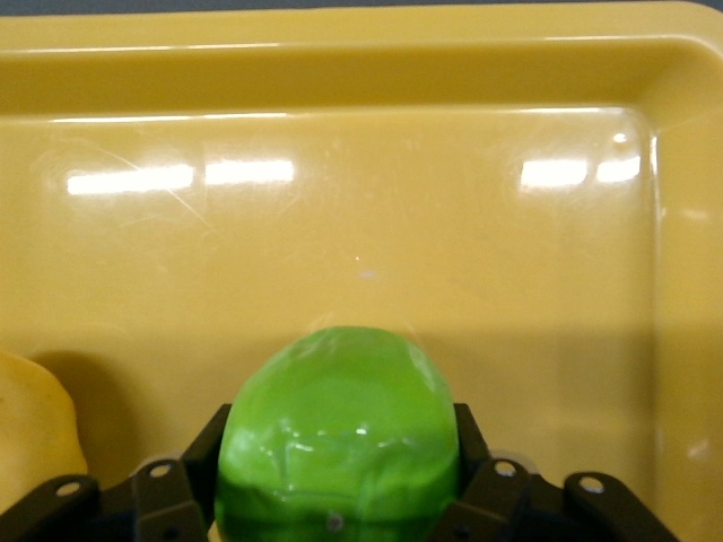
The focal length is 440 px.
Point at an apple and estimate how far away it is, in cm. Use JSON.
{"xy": [340, 435], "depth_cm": 10.9}
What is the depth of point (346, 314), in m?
0.18
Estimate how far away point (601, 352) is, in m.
0.18
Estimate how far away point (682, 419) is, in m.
0.17
